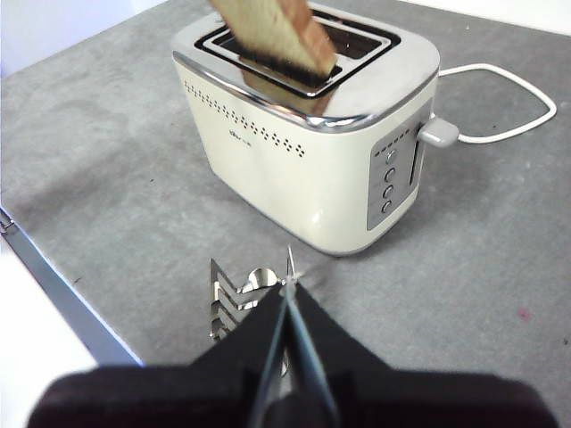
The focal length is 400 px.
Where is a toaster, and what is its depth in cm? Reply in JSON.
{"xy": [324, 153], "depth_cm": 30.9}
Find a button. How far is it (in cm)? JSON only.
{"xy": [391, 156], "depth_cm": 33.6}
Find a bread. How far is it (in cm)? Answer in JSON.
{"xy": [280, 30], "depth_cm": 29.5}
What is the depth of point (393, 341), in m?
0.361
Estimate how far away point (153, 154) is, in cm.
57.2
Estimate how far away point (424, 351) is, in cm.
35.3
